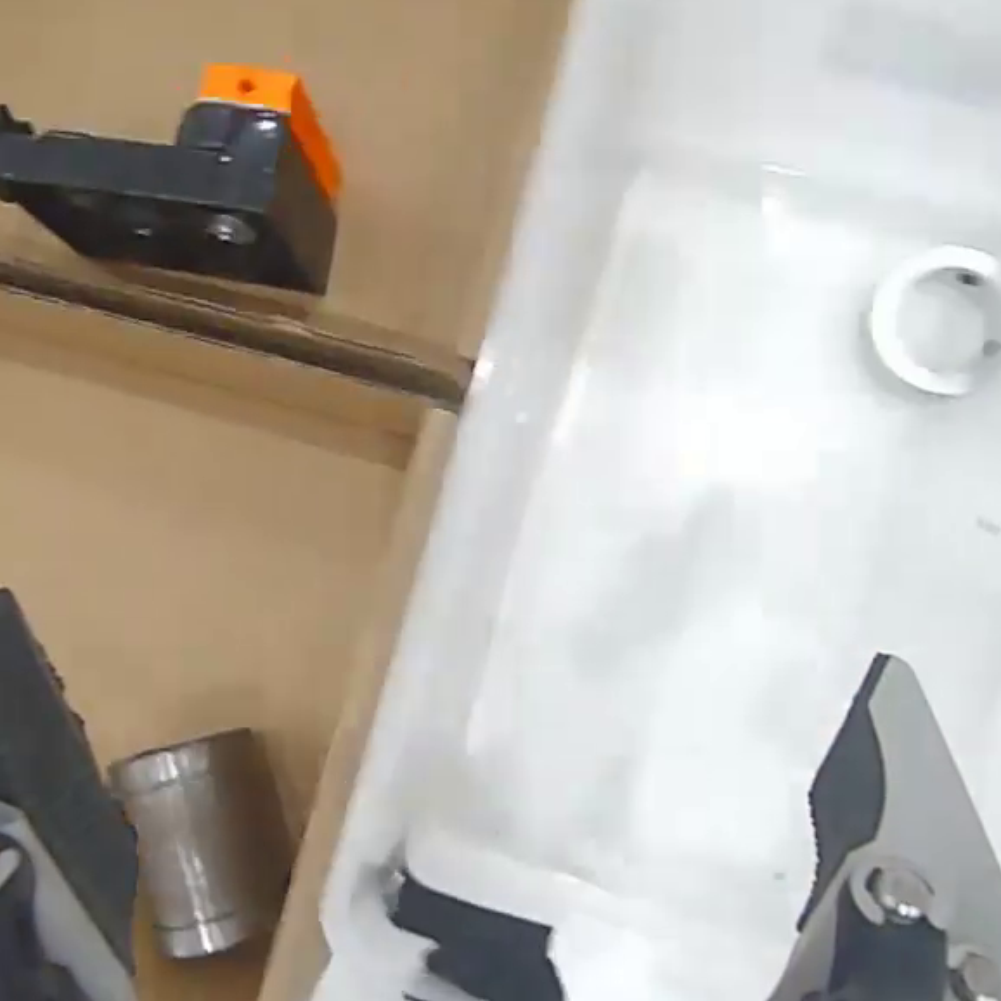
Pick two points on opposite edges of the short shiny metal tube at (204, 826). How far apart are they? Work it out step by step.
Physical size: about 7.2 cm
Endpoints: (184, 742), (236, 952)
Size in pixels = sqrt((236 - 184)^2 + (952 - 742)^2) = 216 px
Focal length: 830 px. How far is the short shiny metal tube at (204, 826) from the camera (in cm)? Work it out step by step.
Depth = focal length * physical size / size in pixels = 830 * 7.2 / 216 = 27.7 cm
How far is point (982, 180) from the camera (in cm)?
27.6
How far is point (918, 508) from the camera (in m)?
0.284
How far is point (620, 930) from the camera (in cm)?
30.3
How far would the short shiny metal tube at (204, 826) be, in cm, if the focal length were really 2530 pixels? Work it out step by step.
Depth = focal length * physical size / size in pixels = 2530 * 7.2 / 216 = 84.3 cm
